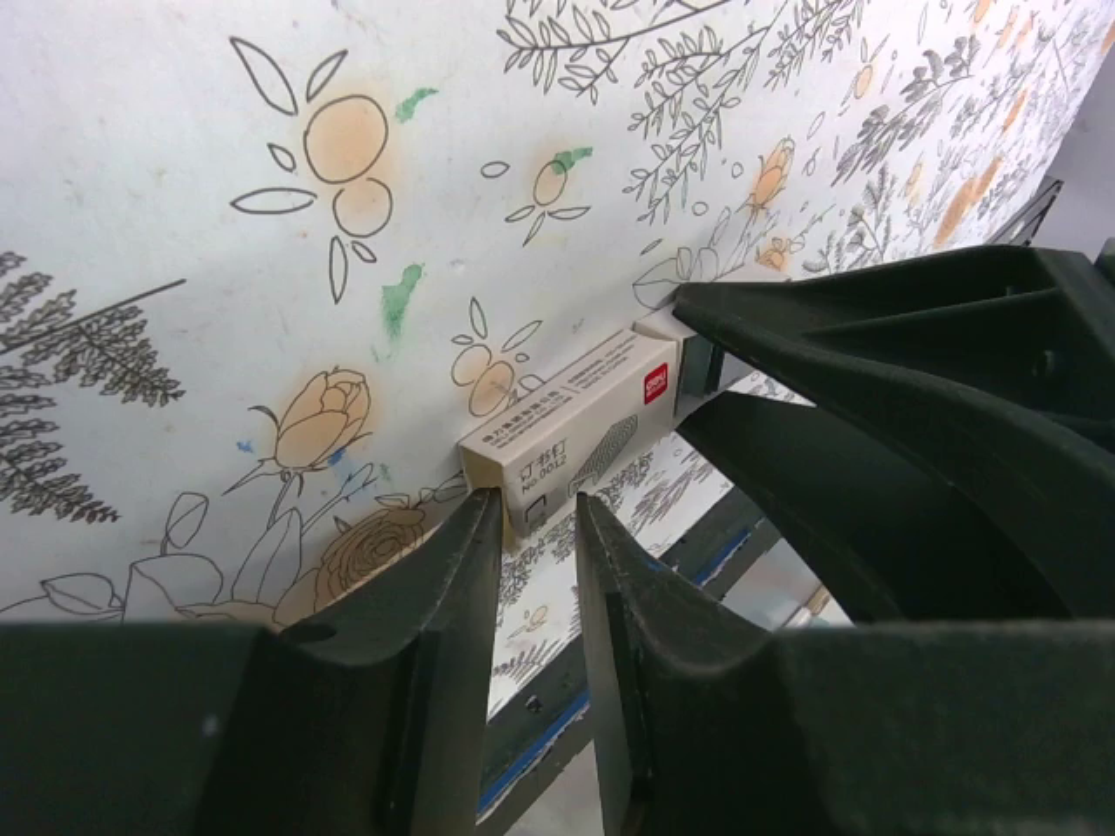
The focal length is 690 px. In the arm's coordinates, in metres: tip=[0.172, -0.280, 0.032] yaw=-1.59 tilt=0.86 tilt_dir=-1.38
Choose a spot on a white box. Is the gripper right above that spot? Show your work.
White box: at (551, 444)
Spot straight below the gripper: (533, 504)
Gap right in the image ≈ 0.006 m
Gap up in the image ≈ 0.013 m
Image right, in the arm's axes = (cos(yaw), sin(yaw)) = (cos(-1.59), sin(-1.59)) = (-0.019, -1.000)
Image up, in the arm's axes = (-sin(yaw), cos(yaw)) = (1.000, -0.019)
Move = gap right * image right + gap up * image up = 0.006 * (-0.019, -1.000) + 0.013 * (1.000, -0.019) = (0.013, -0.006) m
Goal = tip + move = (0.172, -0.280) + (0.013, -0.006) = (0.185, -0.286) m
Length of the move = sqrt(0.013^2 + (-0.006)^2) = 0.014 m
Lined up (within 0.02 m)? 0.014 < 0.02, so yes
